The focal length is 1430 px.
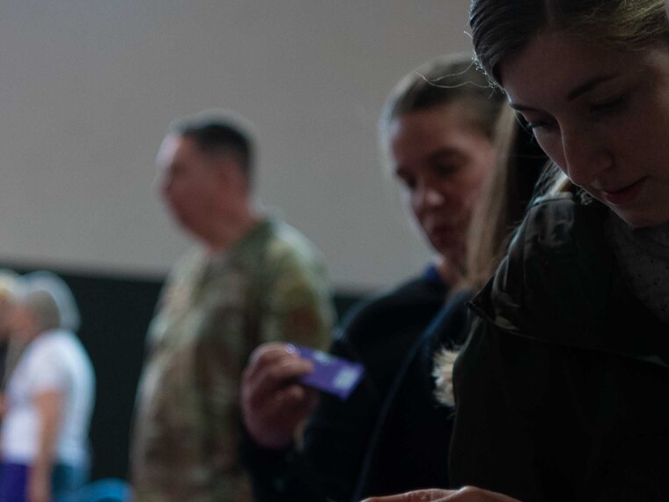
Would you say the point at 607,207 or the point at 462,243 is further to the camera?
the point at 462,243

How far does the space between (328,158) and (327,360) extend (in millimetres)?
5992

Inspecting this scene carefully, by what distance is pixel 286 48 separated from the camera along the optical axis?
7.51 m

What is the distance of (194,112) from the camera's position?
24.9ft

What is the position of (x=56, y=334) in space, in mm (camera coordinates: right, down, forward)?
(-1138, 340, 5810)

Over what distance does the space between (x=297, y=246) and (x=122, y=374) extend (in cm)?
452

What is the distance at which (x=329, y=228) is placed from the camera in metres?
7.60

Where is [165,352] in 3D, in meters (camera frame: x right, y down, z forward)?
(-0.41, 0.25, 3.44)

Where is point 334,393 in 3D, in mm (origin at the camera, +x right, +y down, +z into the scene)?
(0, 163, 1635)

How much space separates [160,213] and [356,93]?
124 centimetres

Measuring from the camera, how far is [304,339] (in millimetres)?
3103

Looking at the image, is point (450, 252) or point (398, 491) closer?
point (398, 491)

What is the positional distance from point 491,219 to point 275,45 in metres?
6.18

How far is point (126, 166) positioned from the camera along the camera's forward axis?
7577 millimetres

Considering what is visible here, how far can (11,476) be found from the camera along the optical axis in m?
5.60

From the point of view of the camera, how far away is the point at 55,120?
7502mm

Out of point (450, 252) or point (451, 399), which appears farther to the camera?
point (450, 252)

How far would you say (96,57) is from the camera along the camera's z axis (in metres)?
7.51

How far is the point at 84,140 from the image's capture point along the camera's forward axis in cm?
754

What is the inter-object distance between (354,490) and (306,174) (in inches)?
239

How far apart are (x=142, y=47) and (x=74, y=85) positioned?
16.1 inches
